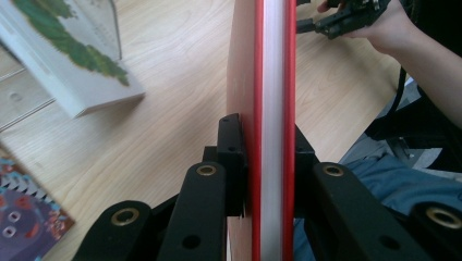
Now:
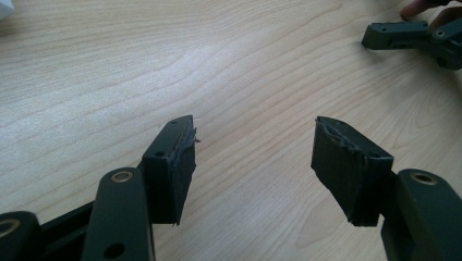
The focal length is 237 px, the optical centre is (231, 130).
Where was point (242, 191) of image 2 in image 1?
hidden
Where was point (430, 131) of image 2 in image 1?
[329, 90]
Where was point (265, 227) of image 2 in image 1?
hidden
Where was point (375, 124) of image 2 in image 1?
hidden
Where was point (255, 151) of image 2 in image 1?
hidden
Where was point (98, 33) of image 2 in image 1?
[166, 89]
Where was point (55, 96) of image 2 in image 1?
[160, 115]
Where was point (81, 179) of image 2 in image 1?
[174, 139]
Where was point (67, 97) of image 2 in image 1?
[163, 114]
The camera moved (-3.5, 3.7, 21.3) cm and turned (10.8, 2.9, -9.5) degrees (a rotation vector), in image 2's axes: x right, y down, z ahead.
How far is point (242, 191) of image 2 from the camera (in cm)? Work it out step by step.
In image 1: hidden, so can't triangulate
Depth by eye ≈ 13.2 cm
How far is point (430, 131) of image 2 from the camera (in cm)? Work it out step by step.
In image 1: (329, 90)
Lens distortion: small
With the camera's turn undone = (329, 90) rotated by (-10.8, -2.9, 9.5) degrees = (316, 150)
Shift in x = 316 - 430 = -114 px
Pixels from centre = 316 - 231 = 85 px
Depth = (focal length * move right - pixels from centre * move ahead) / shift = (237 * (-3.5) - 85 * 21.3) / (-114) = (-829.5 - 1810.5) / (-114) = -2640 / (-114) = 23.2 cm
